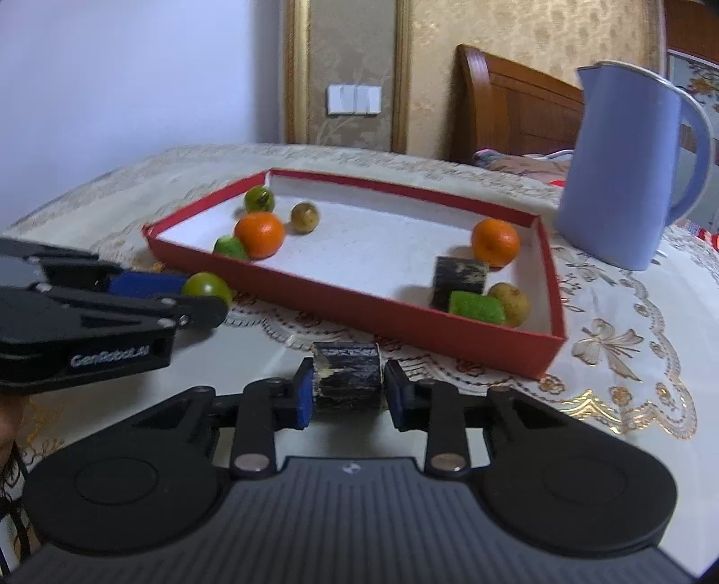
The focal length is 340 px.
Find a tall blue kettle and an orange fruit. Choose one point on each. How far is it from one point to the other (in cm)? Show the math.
Tall blue kettle: at (615, 205), depth: about 27.3 cm
Orange fruit: at (260, 232), depth: about 26.2 cm
Gap in the image plane: about 36.4 cm
Depth gap = 27.3 - 26.2 = 1.1 cm
Straight-line distance = sqrt(gap in the image plane^2 + depth gap^2) = sqrt(36.4^2 + 1.1^2) = 36.4 cm
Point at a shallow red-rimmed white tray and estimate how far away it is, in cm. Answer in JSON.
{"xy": [363, 272], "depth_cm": 25.8}
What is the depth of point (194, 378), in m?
0.167
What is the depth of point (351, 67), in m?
0.867
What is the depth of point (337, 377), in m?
0.124
